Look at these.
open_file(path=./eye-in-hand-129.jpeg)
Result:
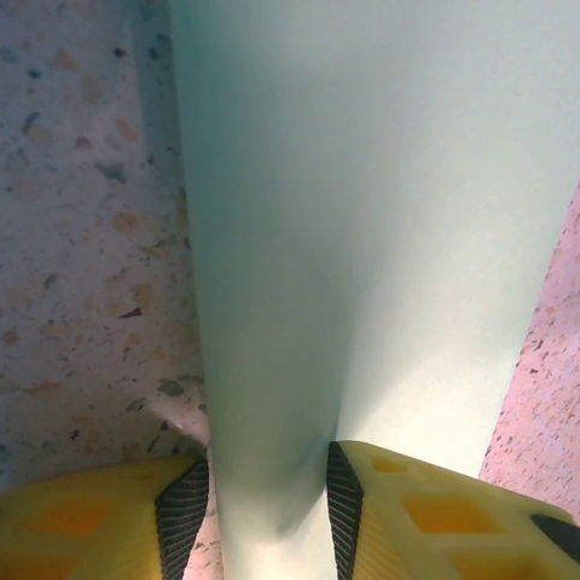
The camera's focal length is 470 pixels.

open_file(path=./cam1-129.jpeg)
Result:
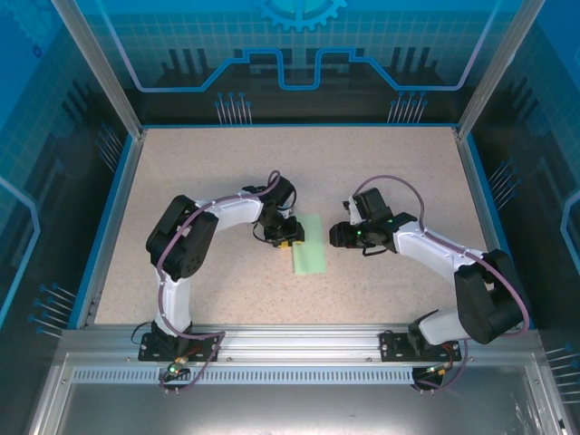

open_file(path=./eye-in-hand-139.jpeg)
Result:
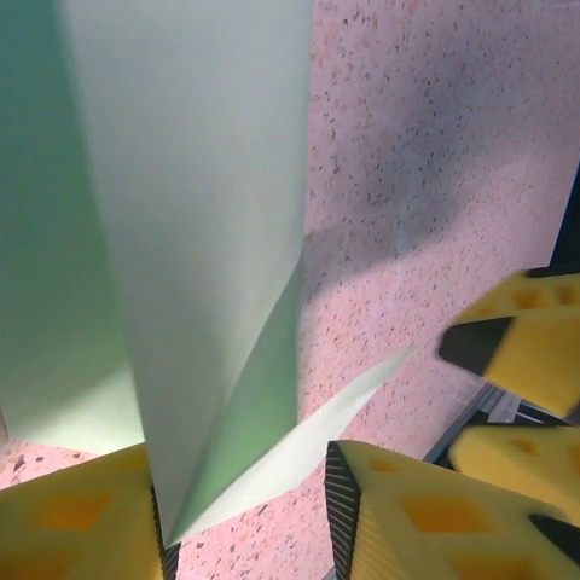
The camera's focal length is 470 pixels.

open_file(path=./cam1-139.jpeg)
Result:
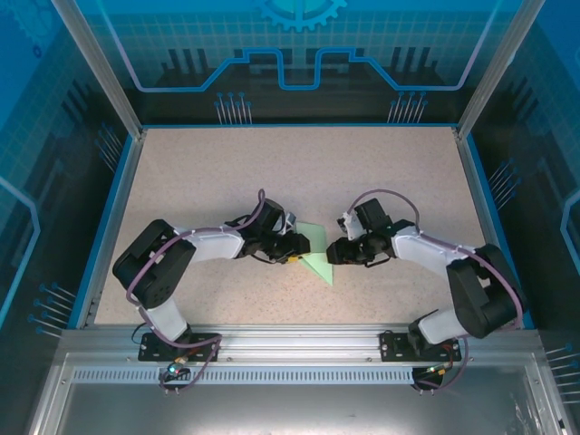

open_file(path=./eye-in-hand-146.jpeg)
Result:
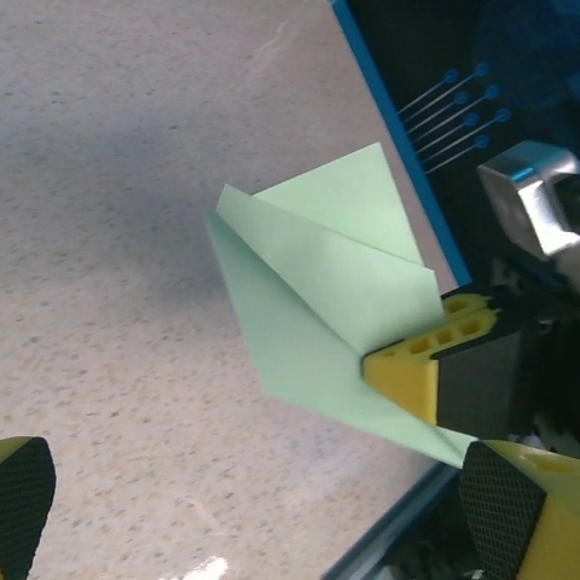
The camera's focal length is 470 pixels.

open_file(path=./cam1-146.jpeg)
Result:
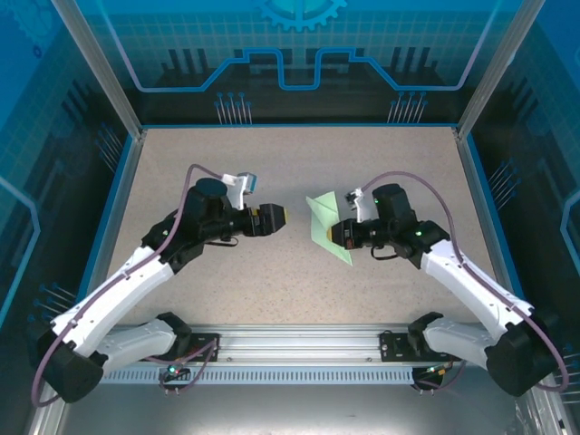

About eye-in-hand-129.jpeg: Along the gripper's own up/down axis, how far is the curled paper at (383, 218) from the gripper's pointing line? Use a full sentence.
The up/down move of the end effector in its own frame that lines it up with the curled paper at (383, 218) is 4.8 centimetres up.
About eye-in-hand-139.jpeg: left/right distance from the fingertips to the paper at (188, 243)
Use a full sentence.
Measured sideways from the fingers, the position of the paper at (188, 243) is 1.6 centimetres to the left.
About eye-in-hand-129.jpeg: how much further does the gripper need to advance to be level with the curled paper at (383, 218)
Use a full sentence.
Projected onto the approach axis, the distance from the fingertips to the curled paper at (383, 218) comes to 0.8 centimetres.
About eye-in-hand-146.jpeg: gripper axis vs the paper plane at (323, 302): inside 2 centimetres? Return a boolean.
False
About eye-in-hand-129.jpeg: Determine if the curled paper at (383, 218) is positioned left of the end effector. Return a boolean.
False
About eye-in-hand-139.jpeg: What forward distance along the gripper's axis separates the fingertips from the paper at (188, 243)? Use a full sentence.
Along the gripper's pointing direction, the paper at (188, 243) lies ahead of the fingertips by 3.7 centimetres.
